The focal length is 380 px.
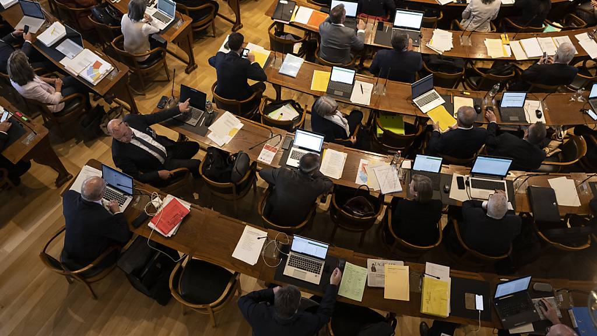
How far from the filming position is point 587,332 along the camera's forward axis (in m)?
3.49

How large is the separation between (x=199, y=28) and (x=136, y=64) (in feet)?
4.70

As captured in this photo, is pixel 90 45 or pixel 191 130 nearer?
pixel 191 130

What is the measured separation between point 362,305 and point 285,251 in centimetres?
89

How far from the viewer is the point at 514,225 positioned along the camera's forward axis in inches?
154

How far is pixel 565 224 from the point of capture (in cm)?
460

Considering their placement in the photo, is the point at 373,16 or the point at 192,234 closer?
the point at 192,234

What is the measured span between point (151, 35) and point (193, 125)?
2116 mm

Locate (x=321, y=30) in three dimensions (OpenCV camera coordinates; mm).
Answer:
(344, -2051, 5641)

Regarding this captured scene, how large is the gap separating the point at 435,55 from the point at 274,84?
262 cm

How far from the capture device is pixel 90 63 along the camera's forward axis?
5.21m

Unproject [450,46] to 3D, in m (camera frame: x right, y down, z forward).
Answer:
(2.35, -1.86, 5.81)

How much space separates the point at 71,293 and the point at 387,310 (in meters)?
3.48

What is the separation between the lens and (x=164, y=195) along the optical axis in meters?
4.13

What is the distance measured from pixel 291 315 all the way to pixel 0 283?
3.50 metres

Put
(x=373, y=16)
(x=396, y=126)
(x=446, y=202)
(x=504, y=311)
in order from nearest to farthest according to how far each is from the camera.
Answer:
(x=504, y=311) < (x=446, y=202) < (x=396, y=126) < (x=373, y=16)

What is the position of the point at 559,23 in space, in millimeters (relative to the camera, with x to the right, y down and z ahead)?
(5135, -2834, 7414)

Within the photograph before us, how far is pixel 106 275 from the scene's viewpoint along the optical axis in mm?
4188

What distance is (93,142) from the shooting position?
5.58 metres

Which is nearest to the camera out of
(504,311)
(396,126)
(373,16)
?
(504,311)

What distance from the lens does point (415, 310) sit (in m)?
3.53

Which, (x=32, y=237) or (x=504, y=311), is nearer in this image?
(x=504, y=311)

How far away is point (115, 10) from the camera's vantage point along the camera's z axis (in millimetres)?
6238
